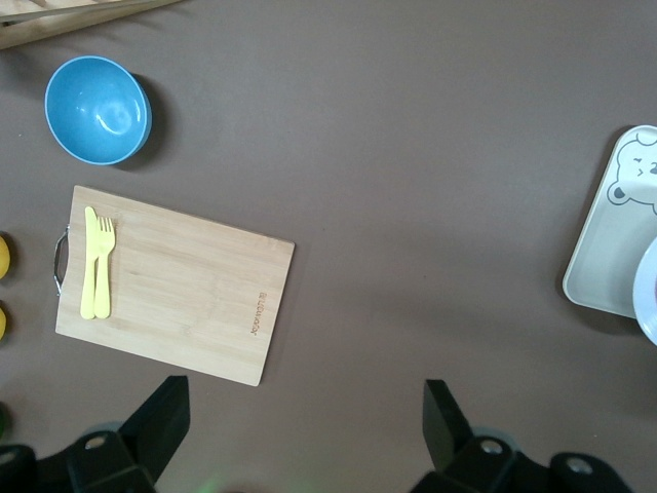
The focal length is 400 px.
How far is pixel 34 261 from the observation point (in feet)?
1.980

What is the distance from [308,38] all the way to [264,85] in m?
0.087

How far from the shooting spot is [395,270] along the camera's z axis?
0.599 meters

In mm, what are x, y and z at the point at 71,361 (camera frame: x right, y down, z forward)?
(-420, 178, 636)

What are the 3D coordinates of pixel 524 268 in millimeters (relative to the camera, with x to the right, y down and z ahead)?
(289, 27, 596)

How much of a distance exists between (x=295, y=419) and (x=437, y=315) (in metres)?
0.287

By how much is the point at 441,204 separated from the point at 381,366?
10.52 inches

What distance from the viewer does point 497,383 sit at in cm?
63.2

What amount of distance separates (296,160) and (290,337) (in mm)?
270

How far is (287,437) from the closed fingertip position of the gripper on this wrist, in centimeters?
55.4

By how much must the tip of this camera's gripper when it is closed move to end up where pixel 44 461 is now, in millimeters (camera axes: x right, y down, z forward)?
(-65, -7, -60)

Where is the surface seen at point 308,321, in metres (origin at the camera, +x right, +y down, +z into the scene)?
(-0.036, 0.110, 0.617)

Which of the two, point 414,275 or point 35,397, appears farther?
point 35,397

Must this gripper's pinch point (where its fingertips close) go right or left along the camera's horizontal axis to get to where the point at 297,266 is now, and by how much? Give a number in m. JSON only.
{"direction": "left", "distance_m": 0.042}

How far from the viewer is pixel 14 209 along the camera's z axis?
23.17 inches

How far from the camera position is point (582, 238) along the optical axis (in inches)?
22.91

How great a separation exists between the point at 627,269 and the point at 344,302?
42.6 centimetres

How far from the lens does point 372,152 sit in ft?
1.858

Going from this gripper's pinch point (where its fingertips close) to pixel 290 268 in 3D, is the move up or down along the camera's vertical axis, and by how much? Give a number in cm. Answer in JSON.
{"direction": "up", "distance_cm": 3.6}

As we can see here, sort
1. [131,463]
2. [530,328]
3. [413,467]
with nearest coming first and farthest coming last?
[131,463] < [530,328] < [413,467]

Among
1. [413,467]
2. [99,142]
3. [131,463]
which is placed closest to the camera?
[131,463]

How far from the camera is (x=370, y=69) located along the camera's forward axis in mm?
545

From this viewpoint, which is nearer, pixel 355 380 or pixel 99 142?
pixel 99 142

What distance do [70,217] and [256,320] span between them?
31.2cm

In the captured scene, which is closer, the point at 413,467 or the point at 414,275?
the point at 414,275

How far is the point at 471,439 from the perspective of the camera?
4.46 inches

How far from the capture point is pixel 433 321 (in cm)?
61.4
